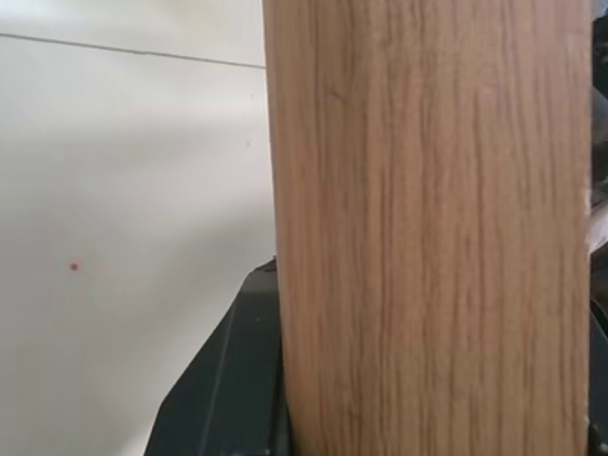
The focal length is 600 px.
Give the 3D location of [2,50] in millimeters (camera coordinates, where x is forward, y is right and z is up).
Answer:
(275, -136, 80)

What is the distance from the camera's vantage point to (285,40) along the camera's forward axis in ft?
0.203

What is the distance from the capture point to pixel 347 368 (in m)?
0.059

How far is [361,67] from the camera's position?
0.057m

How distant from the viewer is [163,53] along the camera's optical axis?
375mm

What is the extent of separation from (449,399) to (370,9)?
39 mm

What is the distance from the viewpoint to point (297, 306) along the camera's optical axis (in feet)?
0.204

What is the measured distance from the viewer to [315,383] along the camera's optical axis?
61 mm

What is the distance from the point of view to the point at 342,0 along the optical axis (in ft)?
0.188

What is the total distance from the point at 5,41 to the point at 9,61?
1.1cm

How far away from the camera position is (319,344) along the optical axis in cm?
6.1

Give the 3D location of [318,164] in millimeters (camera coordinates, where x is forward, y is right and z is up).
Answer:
(60, 1, 6)

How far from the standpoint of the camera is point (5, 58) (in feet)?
0.899

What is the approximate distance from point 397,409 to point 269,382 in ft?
0.050

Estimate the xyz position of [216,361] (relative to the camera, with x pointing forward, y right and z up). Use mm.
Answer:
(71, -10, -16)

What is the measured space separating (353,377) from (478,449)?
1.4 centimetres
